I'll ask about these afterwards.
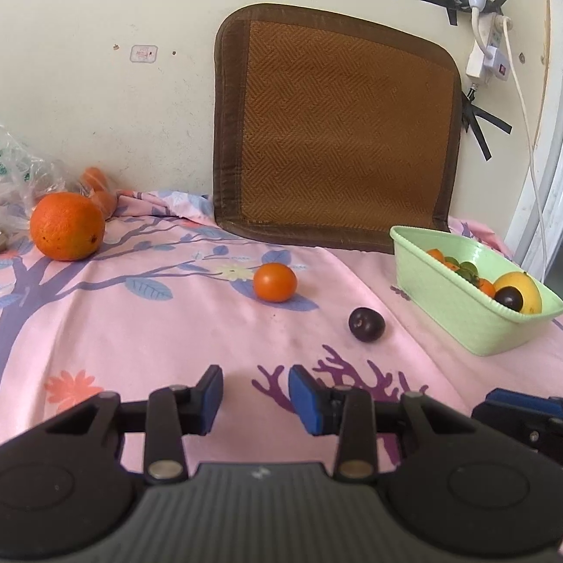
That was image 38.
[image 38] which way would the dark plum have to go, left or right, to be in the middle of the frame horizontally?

left

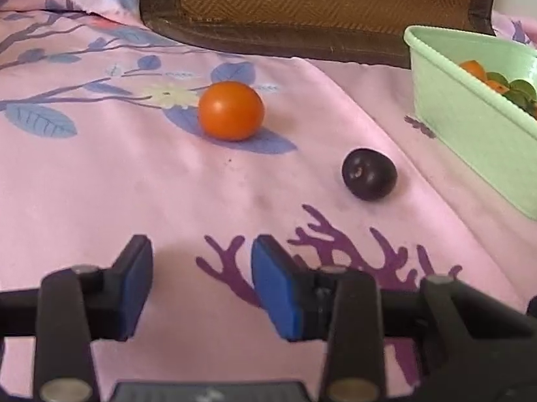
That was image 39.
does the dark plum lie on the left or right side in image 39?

right

